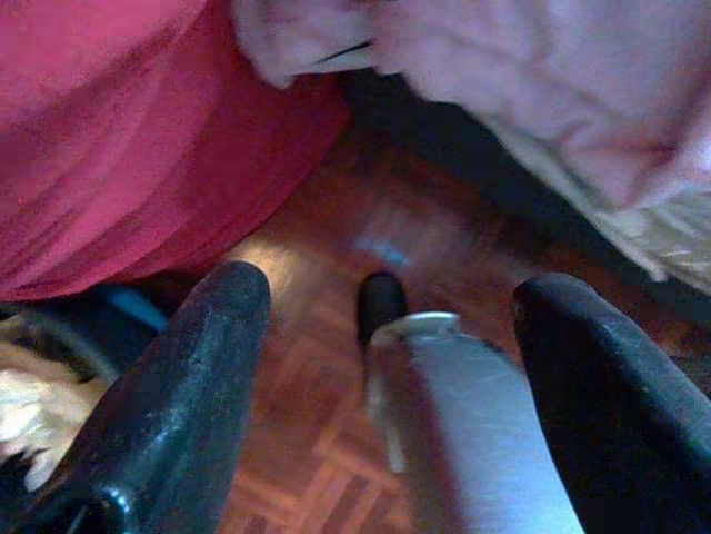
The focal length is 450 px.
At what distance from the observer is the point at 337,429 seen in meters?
0.670

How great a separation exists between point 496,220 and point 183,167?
0.449 m

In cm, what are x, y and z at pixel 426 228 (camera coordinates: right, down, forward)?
(10.3, -5.2, 64.8)

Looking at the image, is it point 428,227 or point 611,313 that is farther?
point 428,227

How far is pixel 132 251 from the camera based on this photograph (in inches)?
14.54

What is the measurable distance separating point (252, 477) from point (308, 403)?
0.144 meters

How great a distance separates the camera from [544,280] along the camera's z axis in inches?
3.69

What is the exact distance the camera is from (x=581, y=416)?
0.073m

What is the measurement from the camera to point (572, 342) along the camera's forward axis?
0.076 metres

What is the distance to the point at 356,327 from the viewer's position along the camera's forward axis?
2.168ft

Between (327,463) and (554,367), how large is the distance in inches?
25.95

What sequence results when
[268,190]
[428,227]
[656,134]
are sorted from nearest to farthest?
[656,134] → [268,190] → [428,227]

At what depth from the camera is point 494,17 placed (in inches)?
8.49

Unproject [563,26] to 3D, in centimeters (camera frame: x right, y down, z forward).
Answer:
(9.7, -11.1, 20.6)

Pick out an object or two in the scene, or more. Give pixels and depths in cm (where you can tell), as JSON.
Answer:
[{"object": "red cushion", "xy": [123, 124]}, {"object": "wooden floor", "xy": [333, 377], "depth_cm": 66.4}]

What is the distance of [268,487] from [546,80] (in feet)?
2.173

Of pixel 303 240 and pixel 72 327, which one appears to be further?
pixel 303 240

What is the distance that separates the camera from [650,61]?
0.634ft
